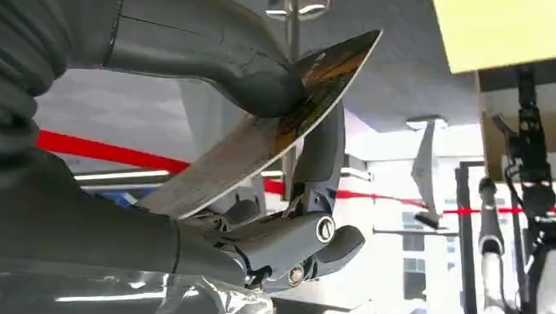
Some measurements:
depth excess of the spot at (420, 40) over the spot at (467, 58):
1.44 meters.
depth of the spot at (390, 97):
2.84 meters.
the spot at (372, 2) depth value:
1.61 meters.
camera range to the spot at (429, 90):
2.65 meters.
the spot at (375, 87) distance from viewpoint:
2.64 meters.
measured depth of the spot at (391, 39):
1.94 meters.
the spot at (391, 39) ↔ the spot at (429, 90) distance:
0.88 meters.
